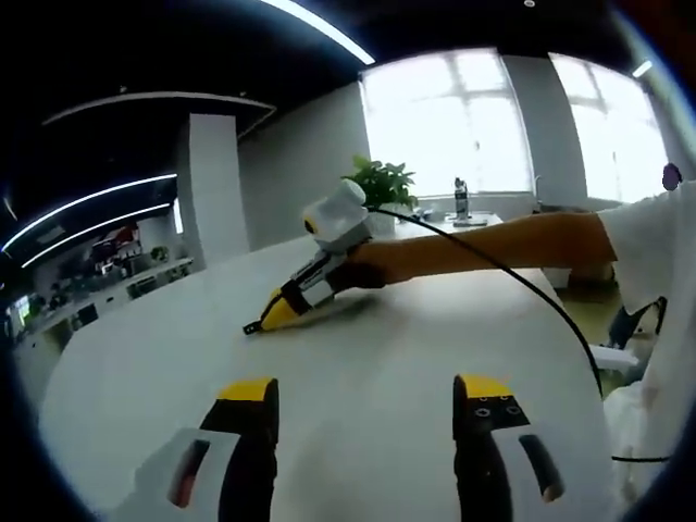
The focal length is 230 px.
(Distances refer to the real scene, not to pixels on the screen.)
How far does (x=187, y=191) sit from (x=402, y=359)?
2.990 metres

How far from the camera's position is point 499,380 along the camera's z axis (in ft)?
0.459

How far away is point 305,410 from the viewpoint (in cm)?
14.9

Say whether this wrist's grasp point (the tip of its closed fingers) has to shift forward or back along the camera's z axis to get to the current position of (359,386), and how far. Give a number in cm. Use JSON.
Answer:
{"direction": "forward", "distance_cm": 4.5}

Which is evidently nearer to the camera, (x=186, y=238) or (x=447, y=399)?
(x=447, y=399)

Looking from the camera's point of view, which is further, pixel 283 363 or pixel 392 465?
pixel 283 363

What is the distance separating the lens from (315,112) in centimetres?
233.3

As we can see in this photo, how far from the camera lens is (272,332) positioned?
0.904ft

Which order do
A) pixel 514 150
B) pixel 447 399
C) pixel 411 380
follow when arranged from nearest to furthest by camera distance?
pixel 447 399 < pixel 411 380 < pixel 514 150

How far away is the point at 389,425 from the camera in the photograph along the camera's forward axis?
12.8 centimetres

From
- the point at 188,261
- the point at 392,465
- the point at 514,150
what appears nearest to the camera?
the point at 392,465

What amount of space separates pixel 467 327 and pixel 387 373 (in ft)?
0.337

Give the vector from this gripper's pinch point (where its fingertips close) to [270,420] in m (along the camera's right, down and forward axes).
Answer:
(-0.034, 0.011, -0.047)

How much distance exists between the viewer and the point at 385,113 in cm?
206.9

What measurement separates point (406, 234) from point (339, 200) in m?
0.688

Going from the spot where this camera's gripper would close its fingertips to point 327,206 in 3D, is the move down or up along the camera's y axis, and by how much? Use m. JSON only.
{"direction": "up", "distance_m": 0.128}

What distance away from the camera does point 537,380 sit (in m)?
0.124

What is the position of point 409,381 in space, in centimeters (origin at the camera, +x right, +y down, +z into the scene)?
(4.1, 8.6, 16.7)

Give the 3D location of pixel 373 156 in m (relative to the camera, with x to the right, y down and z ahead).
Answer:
(0.172, -1.276, 2.270)

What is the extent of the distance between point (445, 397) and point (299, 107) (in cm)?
331.8

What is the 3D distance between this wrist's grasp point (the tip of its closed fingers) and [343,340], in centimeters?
11.9

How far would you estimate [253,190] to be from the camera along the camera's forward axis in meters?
3.236

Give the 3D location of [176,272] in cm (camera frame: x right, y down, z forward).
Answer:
(-285.3, -2.1, 281.1)

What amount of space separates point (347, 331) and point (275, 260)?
591 millimetres

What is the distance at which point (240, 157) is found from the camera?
318.0 cm

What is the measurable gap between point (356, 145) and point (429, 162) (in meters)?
0.829

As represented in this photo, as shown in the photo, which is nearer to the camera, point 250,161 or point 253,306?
point 253,306
